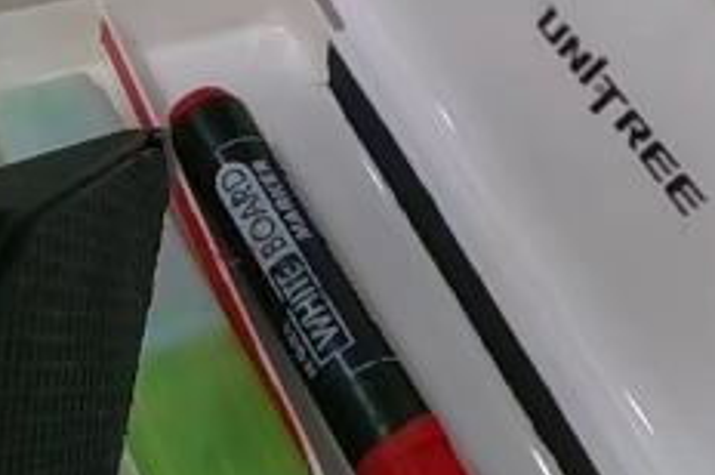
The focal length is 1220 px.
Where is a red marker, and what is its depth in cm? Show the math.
Position in the image: (405, 464)
Endpoints: (302, 377), (381, 330)
Apparent size = sqrt((381 - 302)^2 + (377 - 330)^2) = 92 px
Actual size: about 1.7 cm
Distance from the camera = focal length * actual size / apparent size = 1220 * 1.7 / 92 = 22.5 cm
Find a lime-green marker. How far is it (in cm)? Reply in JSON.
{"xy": [214, 448], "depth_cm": 20.1}
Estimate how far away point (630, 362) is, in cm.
22.4
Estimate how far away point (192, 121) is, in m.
0.25
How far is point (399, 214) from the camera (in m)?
0.26
